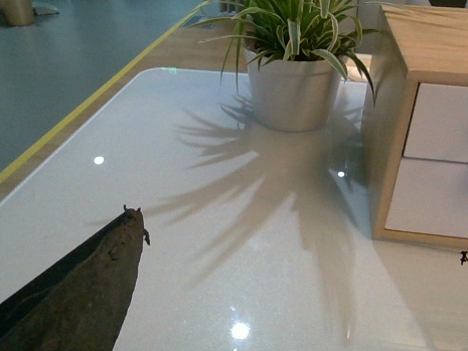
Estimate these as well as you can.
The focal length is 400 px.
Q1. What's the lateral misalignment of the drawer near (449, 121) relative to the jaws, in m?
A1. 0.161 m to the right

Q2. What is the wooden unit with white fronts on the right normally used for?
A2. It is normally used for storing small items.

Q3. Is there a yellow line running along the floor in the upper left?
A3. Yes, there is

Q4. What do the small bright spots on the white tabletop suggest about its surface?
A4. It is shiny and reflective

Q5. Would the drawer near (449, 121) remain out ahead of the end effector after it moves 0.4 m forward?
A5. no

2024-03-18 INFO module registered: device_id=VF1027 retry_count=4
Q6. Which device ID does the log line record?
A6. VF1027

